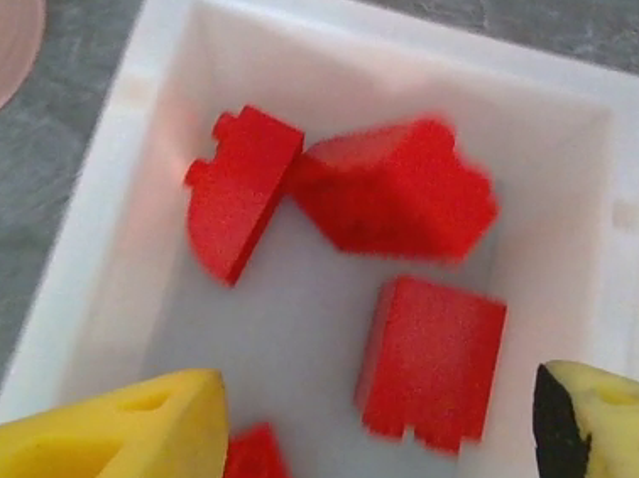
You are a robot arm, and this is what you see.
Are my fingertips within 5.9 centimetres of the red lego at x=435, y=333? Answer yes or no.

no

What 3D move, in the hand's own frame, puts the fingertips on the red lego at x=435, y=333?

right: 1.6 centimetres / down: 4.9 centimetres / forward: 7.1 centimetres

